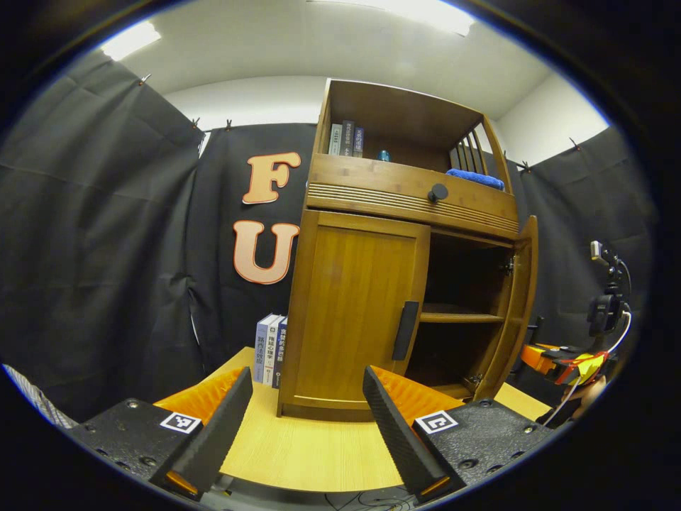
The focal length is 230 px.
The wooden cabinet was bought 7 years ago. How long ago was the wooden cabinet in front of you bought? The wooden cabinet was bought 7 years ago.
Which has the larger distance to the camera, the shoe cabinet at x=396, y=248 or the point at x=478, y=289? the point at x=478, y=289
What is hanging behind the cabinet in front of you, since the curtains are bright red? The curtains are black, not red.
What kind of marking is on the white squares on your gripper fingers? Black-and-white square tag patterns
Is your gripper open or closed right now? My gripper is open, with a wide gap between its two fingers.
